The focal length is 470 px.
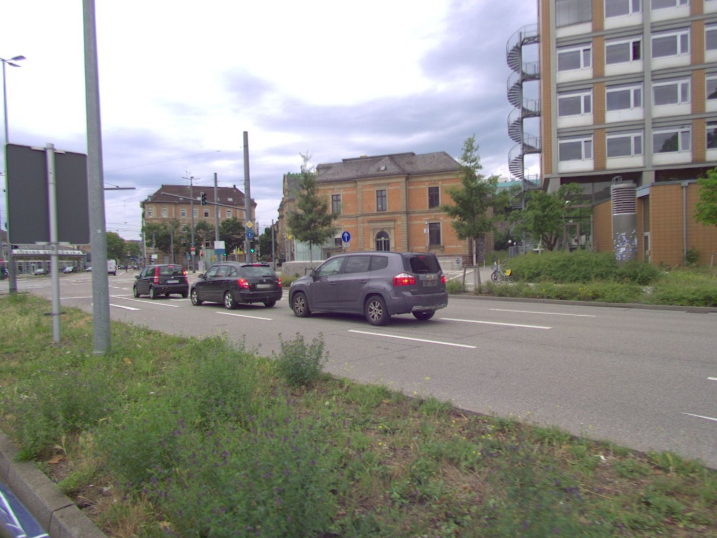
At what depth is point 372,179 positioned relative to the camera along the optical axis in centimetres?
5479

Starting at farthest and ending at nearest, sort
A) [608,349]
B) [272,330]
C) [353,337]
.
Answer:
[272,330] > [353,337] > [608,349]

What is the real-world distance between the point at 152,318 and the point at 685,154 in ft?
128

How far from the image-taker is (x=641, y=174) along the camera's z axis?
36.0 meters

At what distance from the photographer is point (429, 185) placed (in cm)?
5365

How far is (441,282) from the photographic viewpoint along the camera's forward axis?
1052cm

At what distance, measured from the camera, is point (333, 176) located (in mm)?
59146

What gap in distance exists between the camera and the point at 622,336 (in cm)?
872

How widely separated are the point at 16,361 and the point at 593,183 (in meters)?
40.9

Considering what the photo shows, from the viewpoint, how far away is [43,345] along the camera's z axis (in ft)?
27.0

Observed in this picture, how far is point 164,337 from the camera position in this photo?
9041mm

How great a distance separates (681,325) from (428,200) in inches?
1767

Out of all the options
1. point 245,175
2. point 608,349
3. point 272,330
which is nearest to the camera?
point 608,349

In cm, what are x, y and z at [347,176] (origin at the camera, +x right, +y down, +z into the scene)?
(-129, -1120, 5815)

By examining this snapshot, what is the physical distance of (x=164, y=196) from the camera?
1166 inches

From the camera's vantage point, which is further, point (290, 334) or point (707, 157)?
point (707, 157)

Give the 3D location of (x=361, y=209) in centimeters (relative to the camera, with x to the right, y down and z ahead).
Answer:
(39, -693, 5583)

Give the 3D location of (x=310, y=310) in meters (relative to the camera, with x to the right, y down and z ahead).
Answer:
(-1.21, 1.03, 11.77)

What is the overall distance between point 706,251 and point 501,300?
50.6 ft

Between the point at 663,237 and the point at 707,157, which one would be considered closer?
the point at 663,237

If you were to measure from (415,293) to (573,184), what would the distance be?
34.7m

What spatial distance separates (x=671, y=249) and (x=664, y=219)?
160 centimetres
